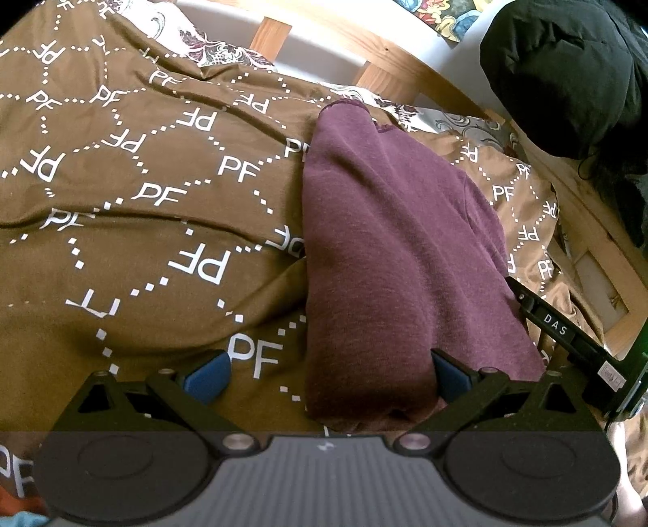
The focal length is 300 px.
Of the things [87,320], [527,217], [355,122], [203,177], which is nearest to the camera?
[87,320]

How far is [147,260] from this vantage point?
15.1cm

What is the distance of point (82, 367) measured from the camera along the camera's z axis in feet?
0.333

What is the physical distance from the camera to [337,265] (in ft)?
0.526

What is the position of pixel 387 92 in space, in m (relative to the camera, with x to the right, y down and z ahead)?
(0.107, -0.336, 0.454)

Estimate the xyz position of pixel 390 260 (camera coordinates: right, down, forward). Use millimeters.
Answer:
(34, -11, 161)

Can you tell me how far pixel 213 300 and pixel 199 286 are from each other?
0.012m

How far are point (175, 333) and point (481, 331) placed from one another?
183 millimetres

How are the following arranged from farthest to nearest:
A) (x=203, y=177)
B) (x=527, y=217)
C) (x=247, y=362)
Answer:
(x=527, y=217) > (x=203, y=177) > (x=247, y=362)

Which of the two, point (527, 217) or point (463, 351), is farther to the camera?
point (527, 217)

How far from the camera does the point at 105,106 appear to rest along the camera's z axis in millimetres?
179

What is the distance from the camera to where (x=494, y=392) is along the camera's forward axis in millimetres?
77

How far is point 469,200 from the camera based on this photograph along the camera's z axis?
0.261 m

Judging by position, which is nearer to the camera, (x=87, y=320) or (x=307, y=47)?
(x=87, y=320)

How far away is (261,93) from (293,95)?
55 millimetres

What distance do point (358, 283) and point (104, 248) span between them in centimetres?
14.6

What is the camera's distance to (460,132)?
42.3 cm

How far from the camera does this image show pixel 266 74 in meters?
0.288

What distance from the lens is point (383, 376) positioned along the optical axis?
4.86 inches

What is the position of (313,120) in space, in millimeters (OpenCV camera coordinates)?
(-14, -164, 276)

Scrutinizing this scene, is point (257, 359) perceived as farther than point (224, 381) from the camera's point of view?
Yes

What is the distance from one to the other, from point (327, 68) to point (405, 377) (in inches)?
19.36

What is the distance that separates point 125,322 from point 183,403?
0.263 ft
